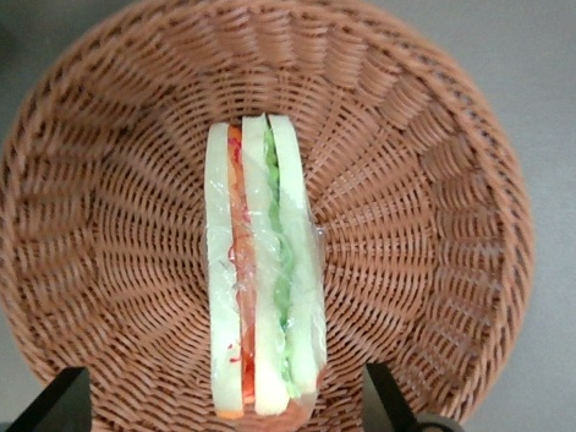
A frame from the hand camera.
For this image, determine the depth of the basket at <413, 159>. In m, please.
0.277 metres
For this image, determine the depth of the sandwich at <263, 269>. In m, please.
0.232 metres
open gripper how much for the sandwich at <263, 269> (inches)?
2.2 inches
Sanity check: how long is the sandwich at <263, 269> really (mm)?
152 millimetres
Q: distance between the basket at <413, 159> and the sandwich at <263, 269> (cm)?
11.3 centimetres
